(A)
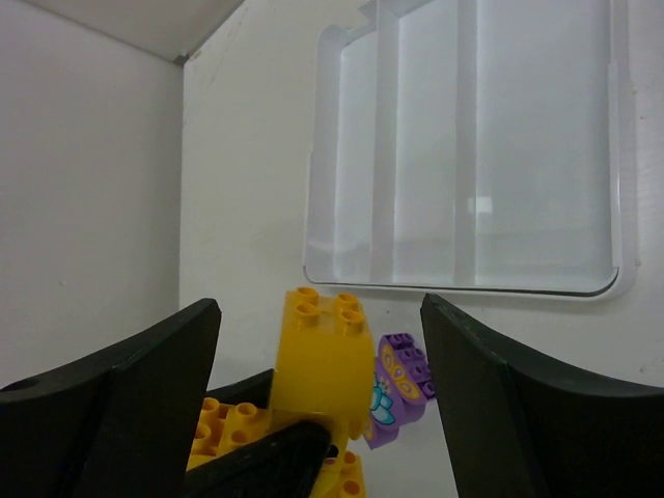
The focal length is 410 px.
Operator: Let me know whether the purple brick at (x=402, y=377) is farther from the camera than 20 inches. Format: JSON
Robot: {"answer": false}
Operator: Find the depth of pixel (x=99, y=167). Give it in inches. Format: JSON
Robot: {"answer_in": 28.3}
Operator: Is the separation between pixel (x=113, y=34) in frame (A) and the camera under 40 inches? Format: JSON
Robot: {"answer": true}
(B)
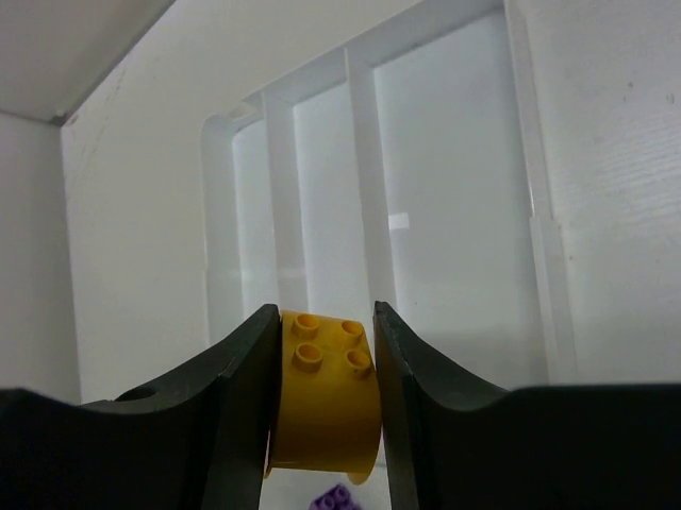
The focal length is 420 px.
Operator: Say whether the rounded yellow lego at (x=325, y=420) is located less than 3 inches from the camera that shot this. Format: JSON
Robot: {"answer": false}
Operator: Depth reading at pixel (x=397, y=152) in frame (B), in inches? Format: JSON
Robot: {"answer_in": 11.1}
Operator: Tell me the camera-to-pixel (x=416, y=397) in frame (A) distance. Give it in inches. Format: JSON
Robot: {"answer_in": 12.5}
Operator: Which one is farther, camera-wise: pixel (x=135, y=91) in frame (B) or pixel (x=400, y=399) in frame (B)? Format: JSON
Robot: {"answer": "pixel (x=135, y=91) in frame (B)"}
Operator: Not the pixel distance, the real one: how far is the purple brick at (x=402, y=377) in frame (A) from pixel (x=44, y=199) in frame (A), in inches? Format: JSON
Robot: {"answer_in": 25.3}
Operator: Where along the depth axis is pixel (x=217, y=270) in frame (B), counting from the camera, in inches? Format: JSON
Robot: {"answer_in": 14.3}
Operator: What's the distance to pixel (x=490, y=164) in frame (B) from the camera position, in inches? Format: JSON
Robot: {"answer_in": 9.6}
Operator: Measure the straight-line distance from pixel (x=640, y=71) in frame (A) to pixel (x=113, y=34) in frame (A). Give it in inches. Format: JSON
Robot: {"answer_in": 32.5}
